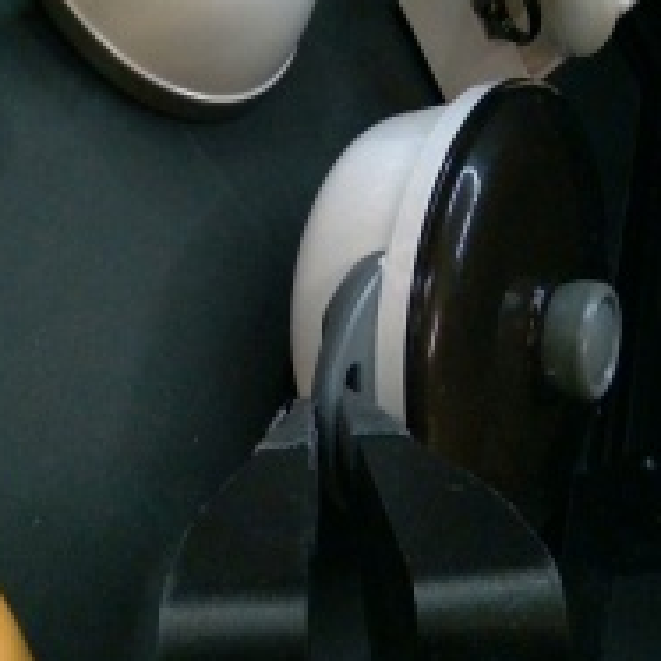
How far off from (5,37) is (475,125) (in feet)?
0.508

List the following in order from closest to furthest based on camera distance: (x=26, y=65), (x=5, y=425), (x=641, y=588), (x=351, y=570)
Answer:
(x=5, y=425) < (x=26, y=65) < (x=351, y=570) < (x=641, y=588)

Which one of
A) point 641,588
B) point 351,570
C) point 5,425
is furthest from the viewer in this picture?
point 641,588

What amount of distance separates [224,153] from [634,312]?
1.033 feet

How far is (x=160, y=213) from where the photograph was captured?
0.669 ft

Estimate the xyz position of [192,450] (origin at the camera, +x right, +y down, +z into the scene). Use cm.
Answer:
(-4.8, 3.2, 19.1)

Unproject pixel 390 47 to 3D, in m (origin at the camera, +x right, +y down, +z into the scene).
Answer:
(0.033, -0.118, 0.316)

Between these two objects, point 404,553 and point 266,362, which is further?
point 266,362

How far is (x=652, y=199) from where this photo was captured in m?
0.477

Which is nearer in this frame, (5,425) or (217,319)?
(5,425)

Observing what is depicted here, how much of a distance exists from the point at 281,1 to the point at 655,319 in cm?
38.6

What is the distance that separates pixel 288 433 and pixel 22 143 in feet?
0.418

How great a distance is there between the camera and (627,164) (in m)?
0.485

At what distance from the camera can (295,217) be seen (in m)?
0.244

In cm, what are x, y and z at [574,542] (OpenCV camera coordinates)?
(12.7, 8.3, 29.3)

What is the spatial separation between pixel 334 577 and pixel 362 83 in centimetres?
18.7

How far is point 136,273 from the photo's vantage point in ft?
0.632

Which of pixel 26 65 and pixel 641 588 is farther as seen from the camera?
pixel 641 588

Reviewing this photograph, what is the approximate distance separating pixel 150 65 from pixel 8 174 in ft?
0.180

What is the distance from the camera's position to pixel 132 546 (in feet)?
0.562

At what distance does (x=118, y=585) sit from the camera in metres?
0.166

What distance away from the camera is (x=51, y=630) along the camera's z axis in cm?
15.2

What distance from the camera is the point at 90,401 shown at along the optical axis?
17.3 centimetres
